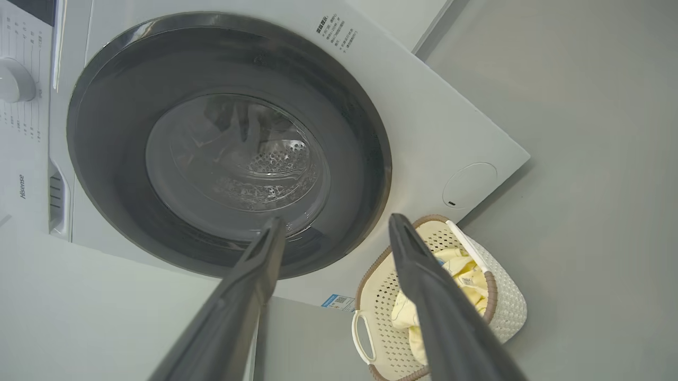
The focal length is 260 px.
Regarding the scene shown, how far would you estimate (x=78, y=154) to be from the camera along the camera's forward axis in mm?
346

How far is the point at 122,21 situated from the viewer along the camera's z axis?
0.940 ft

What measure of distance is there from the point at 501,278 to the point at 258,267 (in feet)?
1.370

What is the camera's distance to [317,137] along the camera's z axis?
38.7 cm

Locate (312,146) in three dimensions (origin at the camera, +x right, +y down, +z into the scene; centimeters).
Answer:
(-4.1, -6.8, 42.9)

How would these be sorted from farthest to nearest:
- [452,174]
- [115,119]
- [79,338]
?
1. [79,338]
2. [452,174]
3. [115,119]

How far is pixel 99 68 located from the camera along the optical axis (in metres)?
0.285

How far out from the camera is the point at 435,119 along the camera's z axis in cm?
39.8

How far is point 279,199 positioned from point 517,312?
42.4 cm

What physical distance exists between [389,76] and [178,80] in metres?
0.266

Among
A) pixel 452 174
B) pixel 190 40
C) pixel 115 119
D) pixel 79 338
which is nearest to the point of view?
pixel 190 40

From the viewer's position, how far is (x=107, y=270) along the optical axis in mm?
1029

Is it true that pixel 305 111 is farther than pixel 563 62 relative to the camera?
No

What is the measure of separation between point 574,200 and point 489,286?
0.222m

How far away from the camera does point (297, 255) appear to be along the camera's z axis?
0.515 meters

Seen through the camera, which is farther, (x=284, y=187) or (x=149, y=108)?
(x=284, y=187)

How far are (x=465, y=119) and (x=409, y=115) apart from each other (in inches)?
3.62

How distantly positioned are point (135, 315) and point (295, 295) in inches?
31.71

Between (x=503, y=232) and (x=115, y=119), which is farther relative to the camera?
(x=503, y=232)

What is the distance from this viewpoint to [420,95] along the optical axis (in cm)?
37.4

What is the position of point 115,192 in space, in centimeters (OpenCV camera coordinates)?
(-33.9, 0.7, 39.5)

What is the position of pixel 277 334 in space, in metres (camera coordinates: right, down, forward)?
(-0.261, 0.640, 1.139)

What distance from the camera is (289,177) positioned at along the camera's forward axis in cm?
48.8
